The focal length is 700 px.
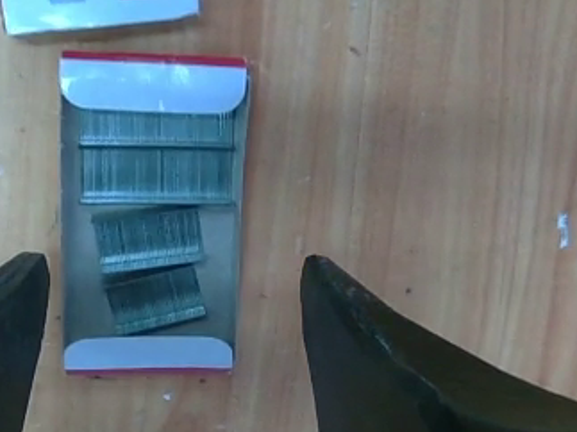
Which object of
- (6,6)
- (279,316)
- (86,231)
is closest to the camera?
(6,6)

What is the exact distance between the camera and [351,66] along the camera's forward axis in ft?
0.516

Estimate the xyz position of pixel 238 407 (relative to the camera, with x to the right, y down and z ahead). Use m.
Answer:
(-0.013, 0.048, 0.177)

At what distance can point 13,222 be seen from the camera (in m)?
0.151

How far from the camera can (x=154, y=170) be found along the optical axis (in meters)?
0.147

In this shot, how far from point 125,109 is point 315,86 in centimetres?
4.4

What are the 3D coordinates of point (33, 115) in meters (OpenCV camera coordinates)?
(-0.056, -0.022, 0.145)

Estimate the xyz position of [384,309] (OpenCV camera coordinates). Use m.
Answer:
(0.015, 0.015, 0.114)

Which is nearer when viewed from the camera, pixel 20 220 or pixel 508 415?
pixel 508 415

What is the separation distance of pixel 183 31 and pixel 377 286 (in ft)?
0.253

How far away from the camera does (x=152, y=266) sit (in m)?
0.153

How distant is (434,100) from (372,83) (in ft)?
0.051

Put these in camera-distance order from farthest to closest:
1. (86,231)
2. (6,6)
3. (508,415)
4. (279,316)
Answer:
(279,316) → (86,231) → (6,6) → (508,415)

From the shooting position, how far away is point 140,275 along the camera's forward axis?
15.3 cm

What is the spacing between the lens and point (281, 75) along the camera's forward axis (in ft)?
0.507

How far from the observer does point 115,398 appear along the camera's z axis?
0.555ft

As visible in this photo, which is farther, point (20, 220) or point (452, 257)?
point (452, 257)

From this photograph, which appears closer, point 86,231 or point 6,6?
point 6,6

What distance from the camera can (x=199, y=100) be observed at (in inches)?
5.56

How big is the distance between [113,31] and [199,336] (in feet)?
0.232

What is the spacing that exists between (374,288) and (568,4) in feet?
0.260

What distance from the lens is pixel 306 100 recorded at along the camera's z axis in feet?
0.516
